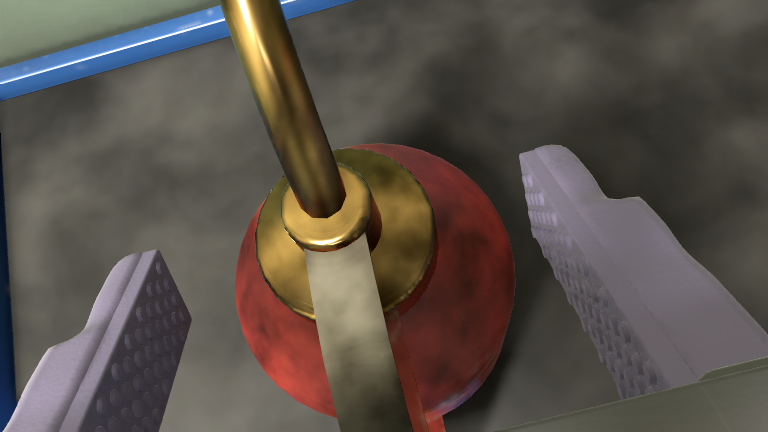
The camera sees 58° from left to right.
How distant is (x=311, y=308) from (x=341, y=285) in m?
0.021

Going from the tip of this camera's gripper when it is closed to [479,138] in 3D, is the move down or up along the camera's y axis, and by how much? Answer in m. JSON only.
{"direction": "up", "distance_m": 0.035}

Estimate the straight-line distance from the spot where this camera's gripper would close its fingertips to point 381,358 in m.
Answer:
0.039

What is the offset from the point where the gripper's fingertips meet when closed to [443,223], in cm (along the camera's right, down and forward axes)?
(2.2, -0.3, 1.6)

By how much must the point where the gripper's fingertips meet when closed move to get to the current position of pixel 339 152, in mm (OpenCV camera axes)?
(-2, -19, 2)

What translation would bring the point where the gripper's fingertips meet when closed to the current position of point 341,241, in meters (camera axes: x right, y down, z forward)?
(0.000, 0.000, -0.024)

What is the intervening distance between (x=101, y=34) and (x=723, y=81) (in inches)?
10.04

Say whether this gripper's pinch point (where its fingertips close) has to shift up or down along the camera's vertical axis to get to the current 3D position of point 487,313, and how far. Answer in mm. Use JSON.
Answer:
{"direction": "down", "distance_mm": 19}

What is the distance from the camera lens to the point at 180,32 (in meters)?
0.292

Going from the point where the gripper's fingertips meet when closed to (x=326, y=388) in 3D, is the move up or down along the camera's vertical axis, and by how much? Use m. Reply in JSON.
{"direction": "down", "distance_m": 0.038}

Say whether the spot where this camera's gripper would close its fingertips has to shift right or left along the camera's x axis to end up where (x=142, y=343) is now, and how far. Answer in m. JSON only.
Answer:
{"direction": "left", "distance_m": 0.037}

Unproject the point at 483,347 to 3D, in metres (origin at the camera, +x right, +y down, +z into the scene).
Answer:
(0.025, 0.033, 0.175)

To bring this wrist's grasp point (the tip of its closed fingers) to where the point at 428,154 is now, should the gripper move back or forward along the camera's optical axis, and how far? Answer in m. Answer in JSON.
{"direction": "forward", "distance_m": 0.041}

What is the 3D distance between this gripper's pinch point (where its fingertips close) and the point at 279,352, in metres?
0.041

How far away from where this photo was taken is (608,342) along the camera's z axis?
0.342 feet

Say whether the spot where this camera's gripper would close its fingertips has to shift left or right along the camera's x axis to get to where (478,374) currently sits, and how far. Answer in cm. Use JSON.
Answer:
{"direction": "right", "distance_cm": 3.2}

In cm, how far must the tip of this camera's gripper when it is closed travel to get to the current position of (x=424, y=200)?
1.9

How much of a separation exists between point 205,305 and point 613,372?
0.187m

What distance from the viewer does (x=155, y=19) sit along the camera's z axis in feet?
0.973

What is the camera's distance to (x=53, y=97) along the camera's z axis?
0.301 meters
